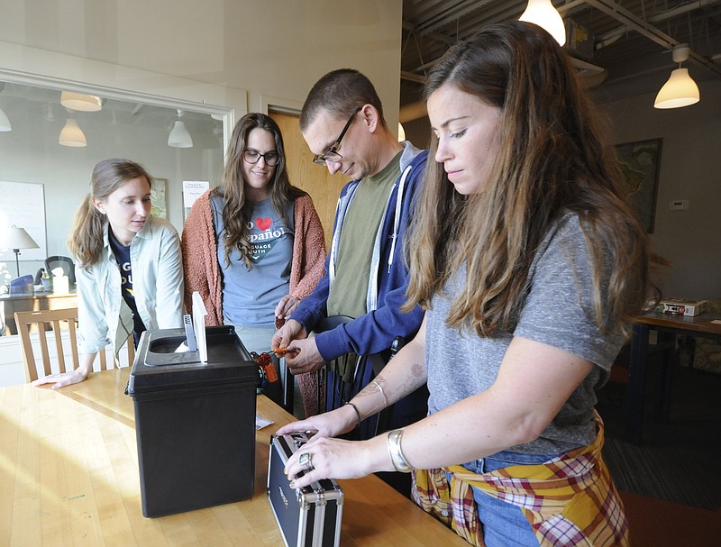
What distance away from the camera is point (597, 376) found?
2.27 feet

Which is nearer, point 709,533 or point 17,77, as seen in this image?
point 709,533

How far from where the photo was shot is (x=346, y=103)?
135 cm

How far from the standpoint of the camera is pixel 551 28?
2.51 meters

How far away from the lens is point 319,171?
142 inches

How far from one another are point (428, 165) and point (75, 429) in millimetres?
1049

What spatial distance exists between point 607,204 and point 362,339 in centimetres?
73

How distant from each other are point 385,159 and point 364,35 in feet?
8.64

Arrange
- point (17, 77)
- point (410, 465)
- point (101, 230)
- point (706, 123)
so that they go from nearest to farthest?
point (410, 465)
point (101, 230)
point (17, 77)
point (706, 123)

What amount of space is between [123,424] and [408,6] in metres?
4.29

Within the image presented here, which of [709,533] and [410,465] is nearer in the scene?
[410,465]

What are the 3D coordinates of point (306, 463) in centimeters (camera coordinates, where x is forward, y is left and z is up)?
(69, 8, -29)

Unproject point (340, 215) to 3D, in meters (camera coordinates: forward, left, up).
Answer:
(1.57, 0.07, 0.20)

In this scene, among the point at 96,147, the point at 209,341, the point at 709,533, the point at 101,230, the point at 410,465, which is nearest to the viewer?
the point at 410,465

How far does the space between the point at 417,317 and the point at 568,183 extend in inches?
24.1

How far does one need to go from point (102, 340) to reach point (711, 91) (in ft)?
20.6

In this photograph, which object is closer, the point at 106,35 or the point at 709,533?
the point at 709,533

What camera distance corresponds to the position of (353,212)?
1.51 metres

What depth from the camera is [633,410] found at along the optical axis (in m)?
2.88

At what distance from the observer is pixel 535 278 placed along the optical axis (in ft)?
2.06

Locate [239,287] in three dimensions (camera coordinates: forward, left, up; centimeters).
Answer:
(185, 50, -6)

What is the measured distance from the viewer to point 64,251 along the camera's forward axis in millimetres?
2873

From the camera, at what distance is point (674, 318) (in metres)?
2.88
